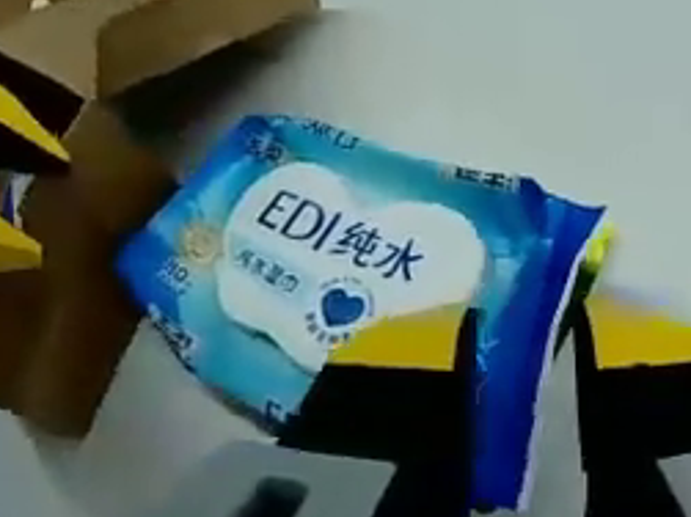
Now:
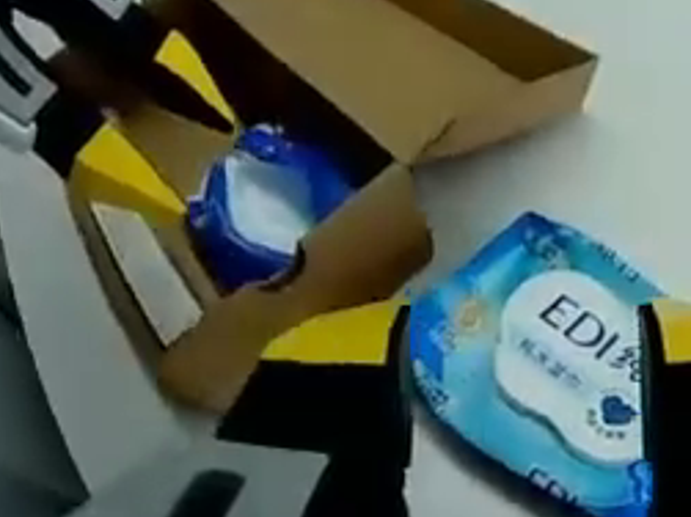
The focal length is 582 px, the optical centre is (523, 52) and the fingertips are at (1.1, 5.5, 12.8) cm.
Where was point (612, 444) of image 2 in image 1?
[337, 348]
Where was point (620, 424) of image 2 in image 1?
[346, 324]
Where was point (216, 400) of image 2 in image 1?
[26, 393]
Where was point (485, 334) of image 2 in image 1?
[211, 257]
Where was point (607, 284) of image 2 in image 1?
[328, 164]
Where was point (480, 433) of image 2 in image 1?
[224, 374]
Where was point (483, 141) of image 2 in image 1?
[186, 61]
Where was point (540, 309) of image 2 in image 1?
[259, 213]
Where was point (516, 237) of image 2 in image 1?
[237, 146]
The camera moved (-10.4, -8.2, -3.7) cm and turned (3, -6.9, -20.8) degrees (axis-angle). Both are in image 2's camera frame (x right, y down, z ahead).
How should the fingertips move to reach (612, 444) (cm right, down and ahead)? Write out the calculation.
Match in image 1: (337, 348)
Lens distortion: too large to triangulate
Depth ≈ 19.4 cm
Right of the camera ≈ 3.6 cm
Down from the camera ≈ 15.9 cm
Offset = (right, down, depth) - fingertips = (3.6, 15.9, 19.4) - (1.1, 5.5, 12.8) = (2.5, 10.4, 6.6) cm
Would the fingertips close on that exact spot? no
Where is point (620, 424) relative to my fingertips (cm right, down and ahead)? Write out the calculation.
Match in image 1: (346, 324)
Lens distortion: too large to triangulate
Depth ≈ 20.1 cm
Right of the camera ≈ 4.0 cm
Down from the camera ≈ 15.3 cm
Offset = (right, down, depth) - fingertips = (4.0, 15.3, 20.1) - (1.1, 5.5, 12.8) = (2.9, 9.8, 7.3) cm
Would the fingertips close on that exact spot? no
